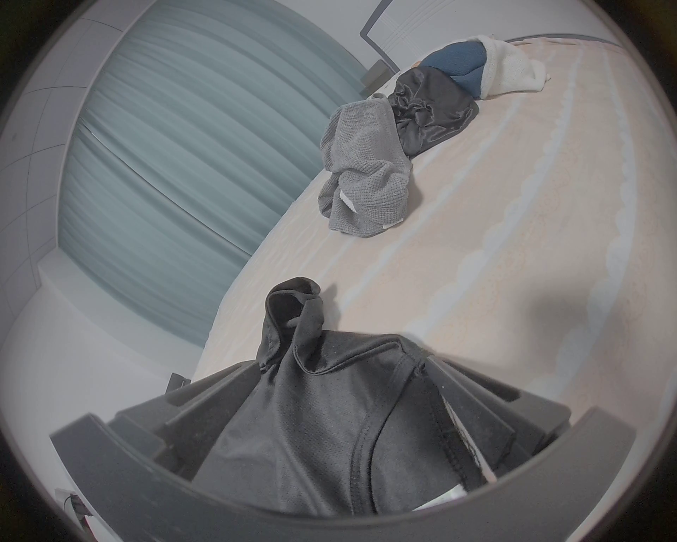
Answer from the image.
Quick one: depth of the spot at pixel (342, 169)?
20.9 centimetres
How far off is the spot at pixel (308, 212) from whoever took this picture?
53.9 centimetres
How far from the camera would you say the spot at pixel (491, 261) is?
9.4 centimetres
Could you check which is nearer to the camera, the spot at pixel (465, 238) or the spot at pixel (455, 160)?
the spot at pixel (465, 238)
Find which of the spot at pixel (391, 271) and the spot at pixel (355, 415) lies farther from the camera.
the spot at pixel (391, 271)
